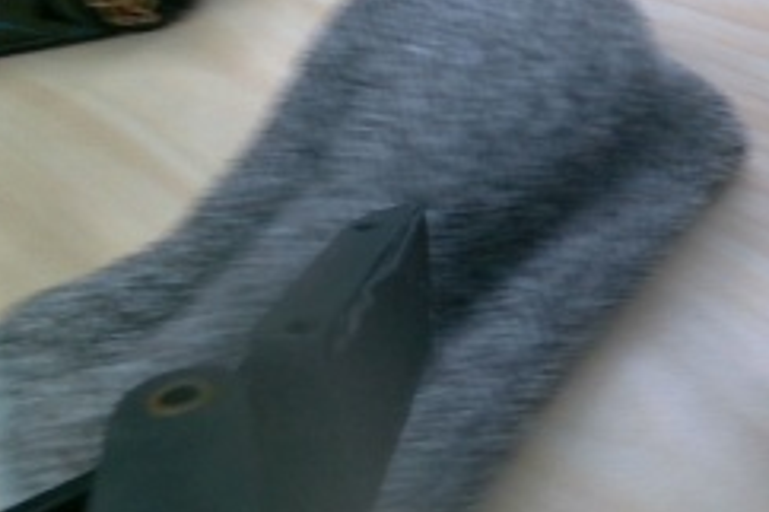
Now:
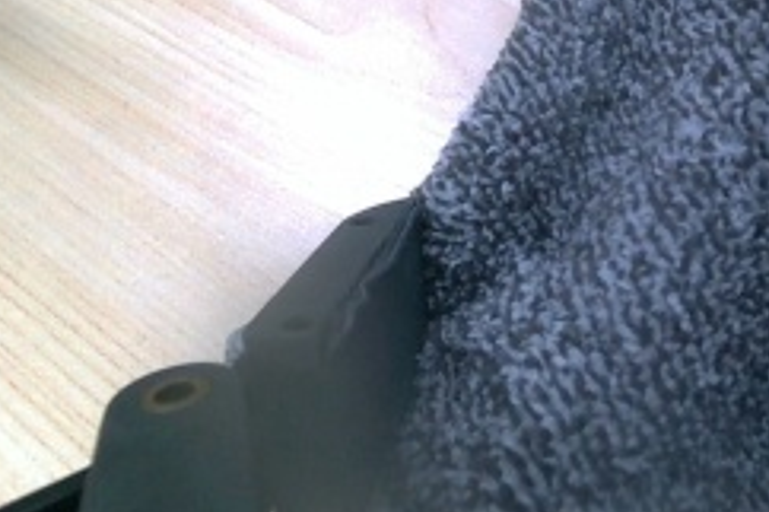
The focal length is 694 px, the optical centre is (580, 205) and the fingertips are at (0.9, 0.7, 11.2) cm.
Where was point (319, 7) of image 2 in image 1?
[211, 155]
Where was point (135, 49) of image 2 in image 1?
[68, 185]
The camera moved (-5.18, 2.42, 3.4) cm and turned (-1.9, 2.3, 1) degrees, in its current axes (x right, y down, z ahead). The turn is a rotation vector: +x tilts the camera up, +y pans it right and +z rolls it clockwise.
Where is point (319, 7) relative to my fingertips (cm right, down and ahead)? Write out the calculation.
Match in image 1: (211, 155)
Lens distortion: small
With the camera's turn undone = (211, 155) rotated by (1.9, -2.3, -1) degrees = (172, 137)
Parallax in x = 172 - 319 = -147 px
Pixels from centre = 172 - 580 = -408 px
Depth = (focal length * move right - pixels from centre * move ahead) / parallax = (694 * (-5.18) - (-408) * 3.4) / (-147) = (-3594.92 - (-1387.2)) / (-147) = -2207.72 / (-147) = 15.0 cm
Right of the camera = (x - centre x) * depth / focal length = (319 - 580) * 15.0 / 694 = -5.6 cm
Down from the camera = (y - centre y) * depth / focal length = (7 - 205) * 15.0 / 694 = -4.3 cm
Offset = (right, down, depth) - fingertips = (-5.6, -4.3, 15.0) - (0.9, 0.7, 11.2) = (-6.5, -5.0, 3.8) cm
Between the fingers? no
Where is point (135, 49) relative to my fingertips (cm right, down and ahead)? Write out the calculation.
Match in image 1: (68, 185)
Lens distortion: small
With the camera's turn undone = (68, 185) rotated by (1.9, -2.3, -1) degrees = (22, 170)
Parallax in y = 170 - 49 = 121 px
Pixels from centre = 170 - 205 = -35 px
Depth = (focal length * move down - pixels from centre * move ahead) / parallax = (694 * 2.42 - (-35) * 3.4) / 121 = (1679.48 - (-119)) / 121 = 1798.48 / 121 = 14.9 cm
Right of the camera ~ -9.7 cm
Down from the camera ~ -3.4 cm
Offset = (right, down, depth) - fingertips = (-9.7, -3.4, 14.9) - (0.9, 0.7, 11.2) = (-10.6, -4.1, 3.7) cm
Between the fingers? no
